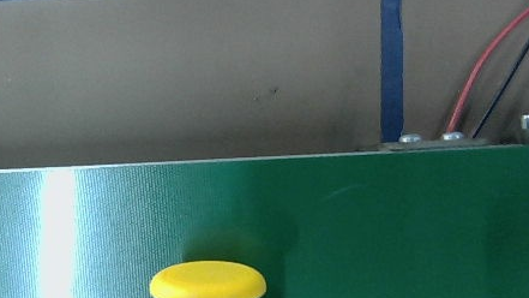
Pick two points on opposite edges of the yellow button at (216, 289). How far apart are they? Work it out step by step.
True size: about 4.0 cm
Edge pixels: (150, 289), (265, 289)
Size in pixels = 265 - 150 = 115 px
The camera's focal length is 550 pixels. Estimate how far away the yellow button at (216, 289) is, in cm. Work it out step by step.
Depth = focal length * true size / size in pixels = 550 * 4.0 / 115 = 19.1 cm
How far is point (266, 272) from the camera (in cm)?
20.4
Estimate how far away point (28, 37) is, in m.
0.281
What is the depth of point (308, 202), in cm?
20.0
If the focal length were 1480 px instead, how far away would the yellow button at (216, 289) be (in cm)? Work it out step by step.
Depth = focal length * true size / size in pixels = 1480 * 4.0 / 115 = 51.5 cm
